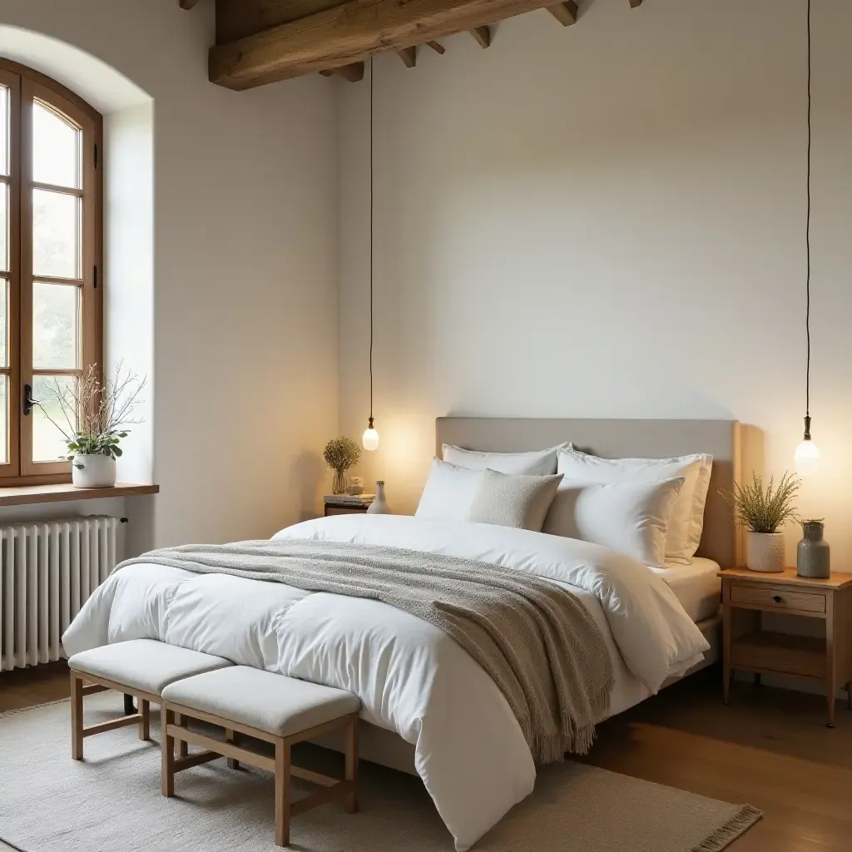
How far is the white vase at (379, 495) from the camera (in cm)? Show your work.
Opposite edges: (378, 480), (378, 514)
Real size ~ 18.5 cm
Size in pixels = 514 - 480 = 34 px
Focal length ~ 970 px
Depth = focal length * real size / size in pixels = 970 * 18.5 / 34 = 527.8 cm
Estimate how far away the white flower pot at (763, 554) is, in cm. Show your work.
Opposite edges: (765, 532), (765, 572)
Real size ~ 16.8 cm
Size in pixels = 572 - 532 = 40 px
Depth = focal length * real size / size in pixels = 970 * 16.8 / 40 = 407.4 cm
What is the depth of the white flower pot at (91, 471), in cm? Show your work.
Opposite edges: (72, 471), (116, 471)
Real size ~ 21.5 cm
Size in pixels = 116 - 72 = 44 px
Depth = focal length * real size / size in pixels = 970 * 21.5 / 44 = 474.0 cm
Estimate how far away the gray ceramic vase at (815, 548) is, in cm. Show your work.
Opposite edges: (814, 519), (814, 578)
Real size ~ 24.1 cm
Size in pixels = 578 - 519 = 59 px
Depth = focal length * real size / size in pixels = 970 * 24.1 / 59 = 396.2 cm
